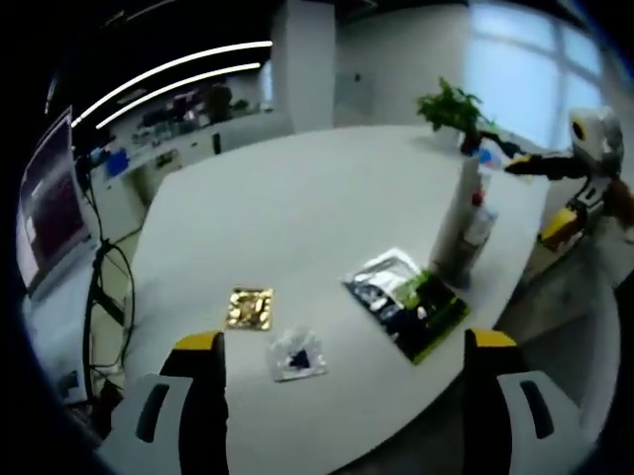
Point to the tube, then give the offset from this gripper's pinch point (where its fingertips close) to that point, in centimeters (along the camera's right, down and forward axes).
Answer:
(458, 223), offset (14.7, -7.5, 9.5)

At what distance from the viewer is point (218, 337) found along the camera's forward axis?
0.09 m

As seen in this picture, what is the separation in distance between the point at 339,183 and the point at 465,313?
420 mm

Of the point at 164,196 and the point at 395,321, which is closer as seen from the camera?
the point at 395,321

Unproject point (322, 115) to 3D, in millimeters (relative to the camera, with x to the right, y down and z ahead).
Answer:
(-195, -1783, 2524)

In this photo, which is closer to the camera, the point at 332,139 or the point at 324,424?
the point at 324,424

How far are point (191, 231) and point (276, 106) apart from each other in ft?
9.01

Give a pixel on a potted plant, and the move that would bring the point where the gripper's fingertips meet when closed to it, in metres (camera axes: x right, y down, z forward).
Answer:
(454,111), offset (0.568, -0.688, 0.621)

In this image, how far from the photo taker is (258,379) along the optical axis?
0.18m

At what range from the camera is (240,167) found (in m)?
0.67

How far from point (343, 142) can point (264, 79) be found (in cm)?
502.2

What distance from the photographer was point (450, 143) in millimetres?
865

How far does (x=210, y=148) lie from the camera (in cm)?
167.7

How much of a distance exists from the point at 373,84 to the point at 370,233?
3007 millimetres

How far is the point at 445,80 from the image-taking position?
28.38 inches

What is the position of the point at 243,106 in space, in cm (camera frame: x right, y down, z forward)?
(-230.9, -340.4, 401.0)

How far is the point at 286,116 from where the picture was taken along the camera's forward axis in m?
1.03

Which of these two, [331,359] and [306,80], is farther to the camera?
[306,80]

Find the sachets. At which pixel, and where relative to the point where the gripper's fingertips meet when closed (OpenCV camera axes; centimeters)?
(406, 298), offset (9.6, 2.2, 13.9)

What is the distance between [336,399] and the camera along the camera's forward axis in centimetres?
17.2
